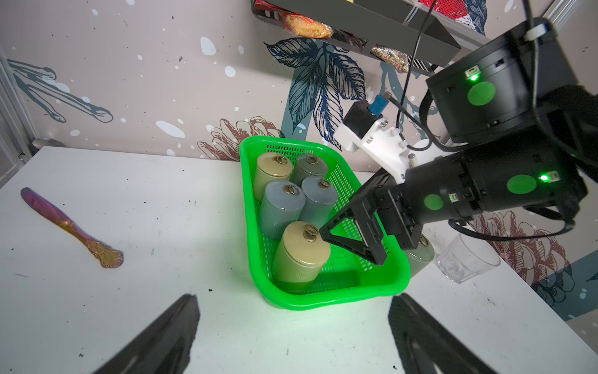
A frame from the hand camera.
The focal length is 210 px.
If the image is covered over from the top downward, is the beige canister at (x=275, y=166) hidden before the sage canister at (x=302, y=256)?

Yes

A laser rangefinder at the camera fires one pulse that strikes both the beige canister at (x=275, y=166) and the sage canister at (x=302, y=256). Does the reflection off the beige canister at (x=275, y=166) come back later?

Yes

